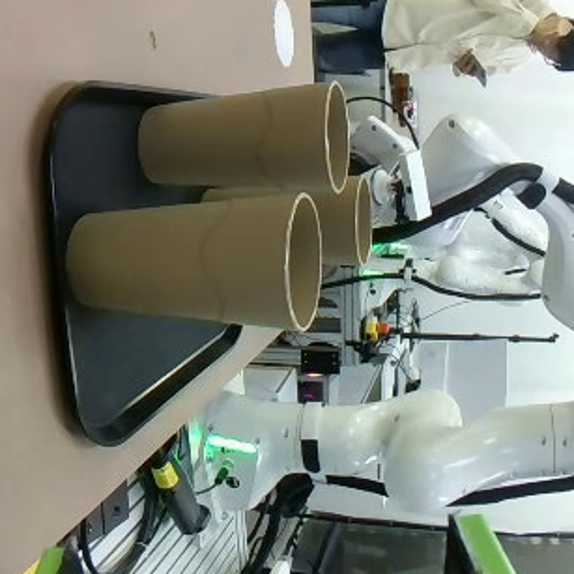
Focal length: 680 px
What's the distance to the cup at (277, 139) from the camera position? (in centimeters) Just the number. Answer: 47.6
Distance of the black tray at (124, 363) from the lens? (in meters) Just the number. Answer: 0.535
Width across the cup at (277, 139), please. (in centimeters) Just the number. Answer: 7.0
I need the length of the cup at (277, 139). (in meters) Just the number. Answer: 0.166
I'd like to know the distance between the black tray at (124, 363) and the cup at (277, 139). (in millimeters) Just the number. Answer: 214
